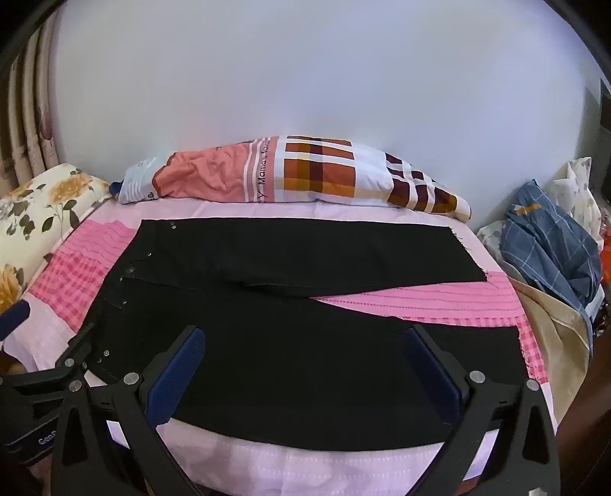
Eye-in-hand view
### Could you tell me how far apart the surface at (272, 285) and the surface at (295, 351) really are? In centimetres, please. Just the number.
11.3

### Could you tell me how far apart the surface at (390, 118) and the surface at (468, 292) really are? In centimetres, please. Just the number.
49.5

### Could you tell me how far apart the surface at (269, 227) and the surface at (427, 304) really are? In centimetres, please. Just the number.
33.8

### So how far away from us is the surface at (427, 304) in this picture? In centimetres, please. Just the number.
35.4

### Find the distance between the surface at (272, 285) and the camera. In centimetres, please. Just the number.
36.1

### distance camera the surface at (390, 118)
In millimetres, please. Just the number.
545

